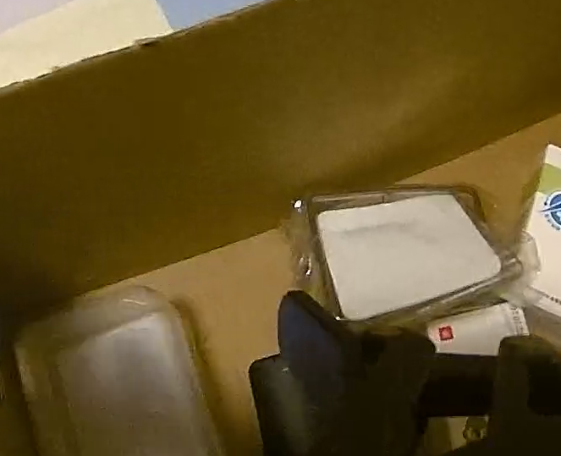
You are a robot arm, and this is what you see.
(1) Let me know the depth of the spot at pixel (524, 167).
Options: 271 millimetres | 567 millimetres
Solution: 271 millimetres
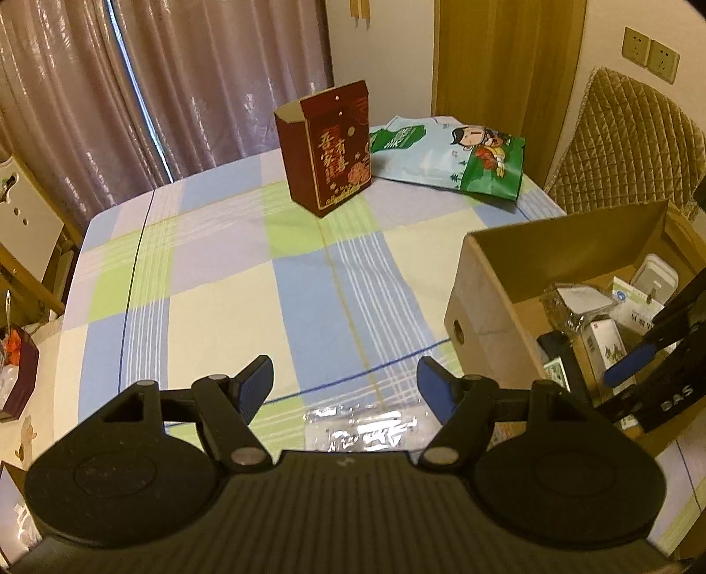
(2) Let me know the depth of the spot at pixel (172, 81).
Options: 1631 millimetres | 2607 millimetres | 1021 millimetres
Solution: 1021 millimetres
